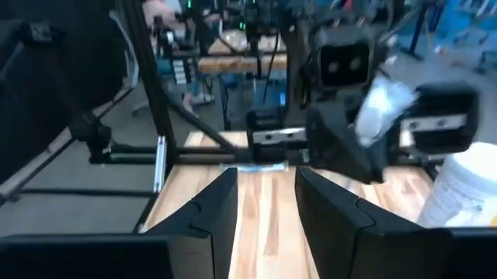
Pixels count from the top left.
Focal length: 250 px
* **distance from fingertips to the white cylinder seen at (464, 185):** 44.7 centimeters
